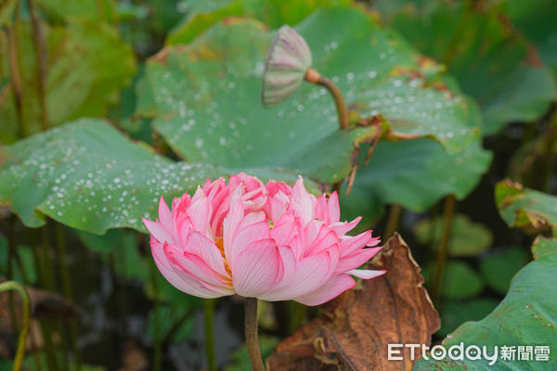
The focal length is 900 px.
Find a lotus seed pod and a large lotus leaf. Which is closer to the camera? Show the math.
Lotus seed pod: pixel (284, 66), depth ≈ 83.1 cm
Large lotus leaf: pixel (310, 117), depth ≈ 102.6 cm
Comparison: 83.1 < 102.6
Closer: lotus seed pod
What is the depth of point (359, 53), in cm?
109.5
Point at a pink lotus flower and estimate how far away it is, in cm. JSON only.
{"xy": [258, 242], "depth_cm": 62.4}
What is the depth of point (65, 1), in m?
1.380
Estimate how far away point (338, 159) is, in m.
0.852
